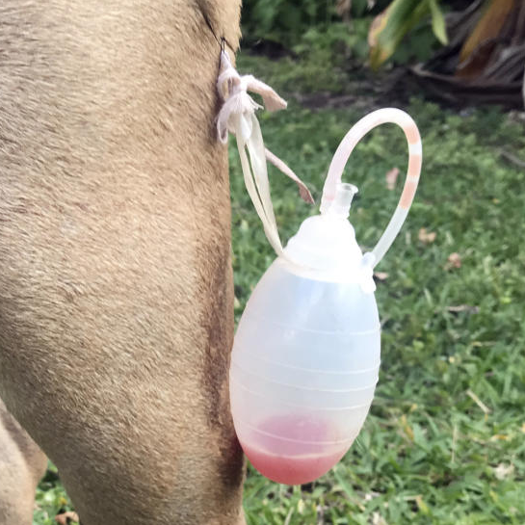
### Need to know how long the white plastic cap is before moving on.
1.5 inches.

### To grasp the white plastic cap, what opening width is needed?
1.1 inches.

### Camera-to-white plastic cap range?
21.6 inches.

